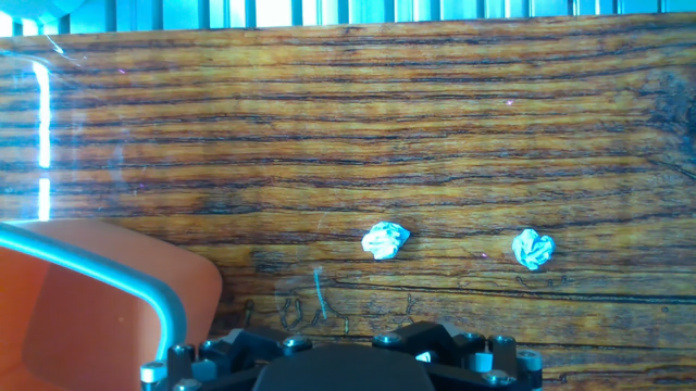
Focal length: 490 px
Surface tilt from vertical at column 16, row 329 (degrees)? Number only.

4

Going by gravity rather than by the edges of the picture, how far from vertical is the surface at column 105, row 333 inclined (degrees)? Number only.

90

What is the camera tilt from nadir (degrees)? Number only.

1

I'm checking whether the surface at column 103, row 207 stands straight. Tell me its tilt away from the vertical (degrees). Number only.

90

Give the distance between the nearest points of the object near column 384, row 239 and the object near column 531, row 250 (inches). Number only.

3.5

